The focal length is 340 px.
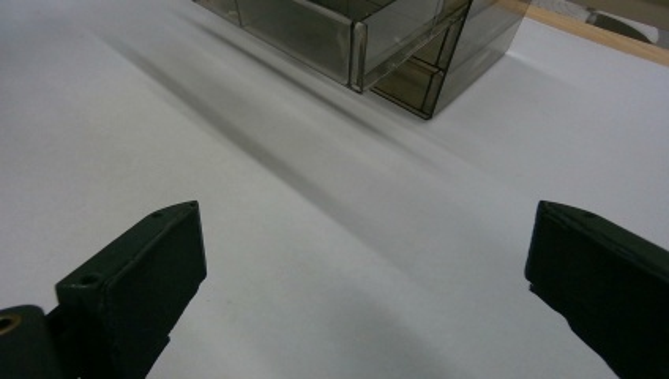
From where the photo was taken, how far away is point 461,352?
0.461 feet

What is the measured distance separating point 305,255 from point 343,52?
0.303ft

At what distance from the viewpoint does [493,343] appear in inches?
5.65

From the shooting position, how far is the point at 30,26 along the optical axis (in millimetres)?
289

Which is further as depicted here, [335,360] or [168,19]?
[168,19]

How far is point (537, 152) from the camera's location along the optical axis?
221mm

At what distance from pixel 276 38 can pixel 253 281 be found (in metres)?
0.113

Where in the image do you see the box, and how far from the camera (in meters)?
[379,40], 0.134 meters

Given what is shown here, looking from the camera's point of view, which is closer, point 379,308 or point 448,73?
point 379,308

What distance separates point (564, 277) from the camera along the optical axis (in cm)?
7.7

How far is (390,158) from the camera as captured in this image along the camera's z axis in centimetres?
21.0

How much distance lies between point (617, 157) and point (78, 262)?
0.315 meters

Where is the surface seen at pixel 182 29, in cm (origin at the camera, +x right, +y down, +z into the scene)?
(-13.3, -14.0, 29.9)

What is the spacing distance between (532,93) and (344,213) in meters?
0.189

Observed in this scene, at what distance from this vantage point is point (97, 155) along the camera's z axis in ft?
0.654

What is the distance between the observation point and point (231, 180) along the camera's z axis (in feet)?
0.631

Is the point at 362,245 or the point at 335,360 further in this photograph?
the point at 362,245

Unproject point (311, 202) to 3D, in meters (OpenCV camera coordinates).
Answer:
(-0.012, 0.007, 0.185)
